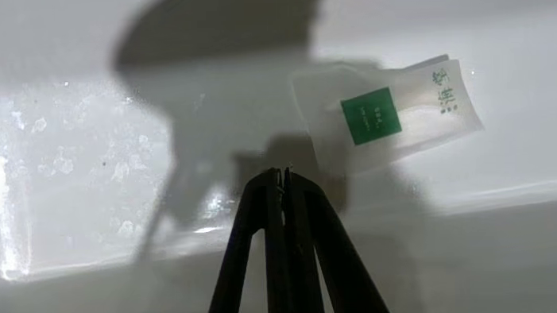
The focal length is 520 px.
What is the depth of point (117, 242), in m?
0.327
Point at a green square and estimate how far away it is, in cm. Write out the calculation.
Position in the image: (371, 114)
Edges: (347, 123), (395, 108)
Size in the image = √((395 - 347)² + (123 - 108)²) = 50 px
Physical size ≈ 2.8 cm
Depth = focal length × physical size / size in the image = 520 × 2.8 / 50 = 29.1 cm
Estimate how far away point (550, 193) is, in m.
0.317
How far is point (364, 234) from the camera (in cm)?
30.9
